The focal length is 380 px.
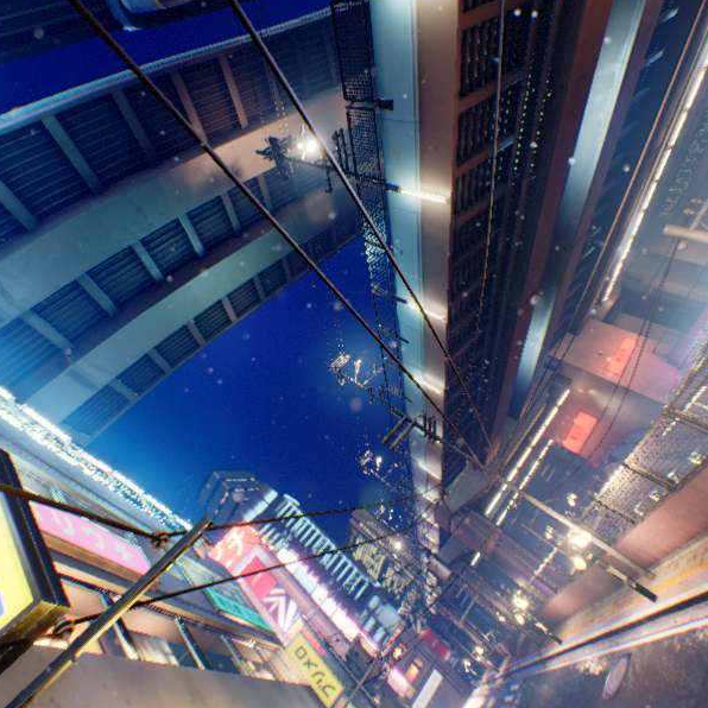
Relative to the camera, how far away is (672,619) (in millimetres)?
9725

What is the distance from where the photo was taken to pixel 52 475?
8315 mm

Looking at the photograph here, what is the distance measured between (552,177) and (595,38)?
12.2ft

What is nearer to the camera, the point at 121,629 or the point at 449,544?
the point at 121,629

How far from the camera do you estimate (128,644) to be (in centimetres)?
618

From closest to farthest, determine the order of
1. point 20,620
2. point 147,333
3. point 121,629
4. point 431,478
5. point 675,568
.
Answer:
point 20,620 < point 121,629 < point 675,568 < point 147,333 < point 431,478

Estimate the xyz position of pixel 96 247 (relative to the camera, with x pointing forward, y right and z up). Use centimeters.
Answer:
(1709, -1180, 490)

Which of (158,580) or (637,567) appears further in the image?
(637,567)

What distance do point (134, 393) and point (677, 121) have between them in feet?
133

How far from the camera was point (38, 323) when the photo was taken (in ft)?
58.2

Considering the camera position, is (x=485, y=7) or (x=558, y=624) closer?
(x=485, y=7)

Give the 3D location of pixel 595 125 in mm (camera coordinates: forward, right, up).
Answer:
(15431, 9764, 9272)

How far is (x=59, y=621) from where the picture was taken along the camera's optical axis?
3050 millimetres

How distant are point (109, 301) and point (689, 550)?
2498 centimetres

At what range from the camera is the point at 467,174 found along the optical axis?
12.1m

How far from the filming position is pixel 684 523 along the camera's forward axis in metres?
10.4

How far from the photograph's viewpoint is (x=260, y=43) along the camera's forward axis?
6.96 ft

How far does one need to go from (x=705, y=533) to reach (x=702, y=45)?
1101cm

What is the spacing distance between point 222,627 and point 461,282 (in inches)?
556

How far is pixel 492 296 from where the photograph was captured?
17.1 m

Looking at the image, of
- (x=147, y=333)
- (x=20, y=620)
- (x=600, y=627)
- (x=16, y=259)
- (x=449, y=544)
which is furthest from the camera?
(x=449, y=544)

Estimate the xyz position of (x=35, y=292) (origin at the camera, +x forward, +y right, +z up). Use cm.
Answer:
(1610, -1381, 267)

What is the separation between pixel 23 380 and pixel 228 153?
15473mm
